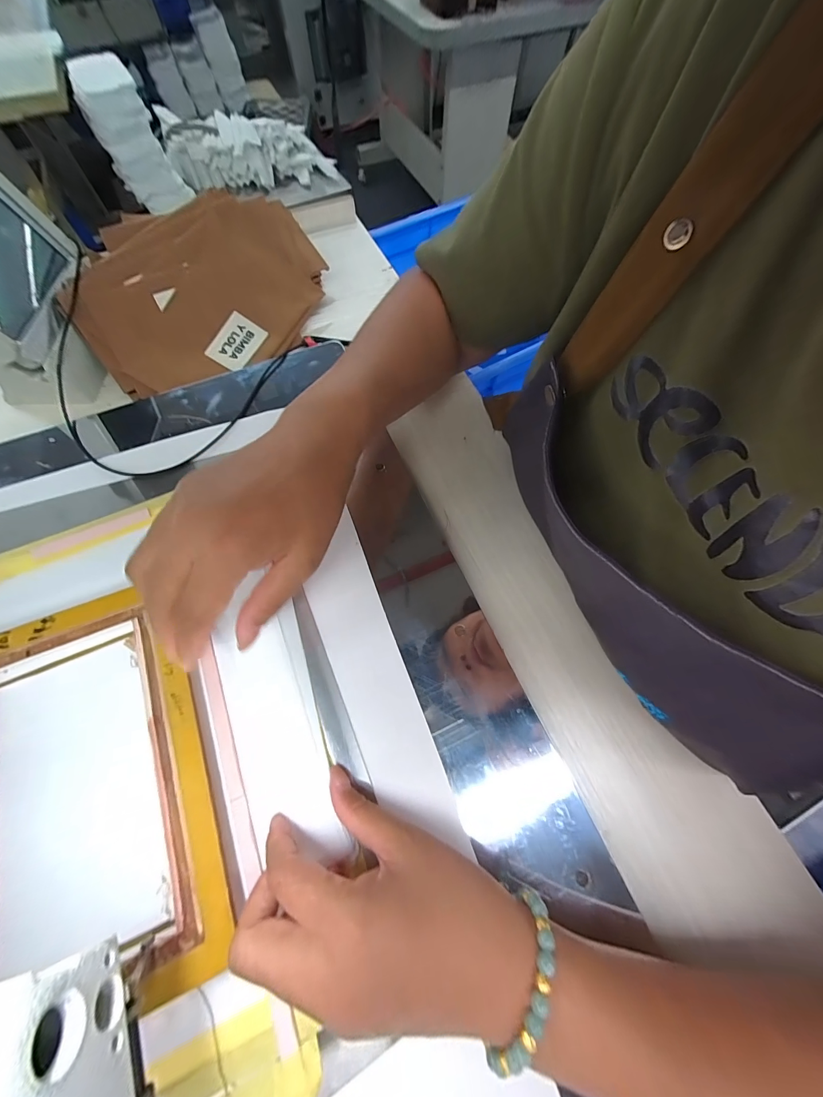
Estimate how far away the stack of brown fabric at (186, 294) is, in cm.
39.1
